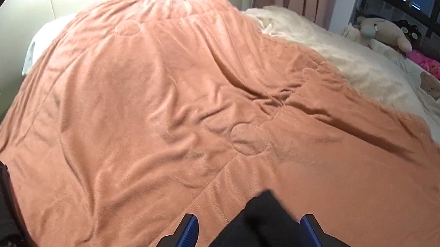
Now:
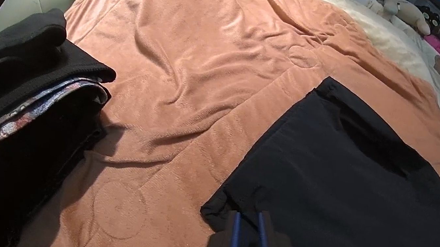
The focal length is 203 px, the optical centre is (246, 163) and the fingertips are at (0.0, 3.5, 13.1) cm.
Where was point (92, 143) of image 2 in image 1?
out of view
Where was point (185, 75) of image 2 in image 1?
[98, 203]
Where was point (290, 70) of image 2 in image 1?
[229, 166]
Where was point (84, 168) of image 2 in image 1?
out of view
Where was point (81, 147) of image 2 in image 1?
out of view
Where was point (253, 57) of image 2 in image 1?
[182, 156]
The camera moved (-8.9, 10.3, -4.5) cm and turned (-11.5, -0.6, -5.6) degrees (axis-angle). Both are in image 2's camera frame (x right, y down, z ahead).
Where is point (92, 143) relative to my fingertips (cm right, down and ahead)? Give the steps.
In image 1: out of view, so can't triangulate
Estimated depth ≈ 15.5 cm
Right of the camera ≈ -15.1 cm
Down from the camera ≈ -2.0 cm
Offset = (right, down, depth) - fingertips = (-15.1, -2.0, 15.5) - (0.0, 3.5, 13.1) = (-15.1, -5.5, 2.4) cm
Between the fingers? no
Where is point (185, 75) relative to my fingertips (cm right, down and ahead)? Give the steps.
In image 1: (98, 203)
Lens distortion: too large to triangulate
Estimated depth ≈ 23.1 cm
Right of the camera ≈ -7.7 cm
Down from the camera ≈ -11.1 cm
Offset = (right, down, depth) - fingertips = (-7.7, -11.1, 23.1) - (0.0, 3.5, 13.1) = (-7.7, -14.6, 10.0) cm
Between the fingers? no
